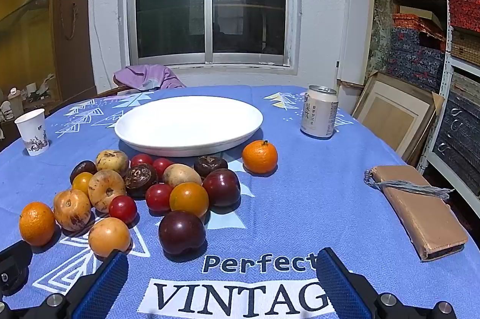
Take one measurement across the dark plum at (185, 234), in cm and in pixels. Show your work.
Physical size ≈ 3.9 cm
Opposite edges: (158, 234), (205, 234)
Size in the image = 205 - 158 = 47 px
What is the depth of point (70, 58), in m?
1.02
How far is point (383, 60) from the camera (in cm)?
118.0
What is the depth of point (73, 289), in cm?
7.0
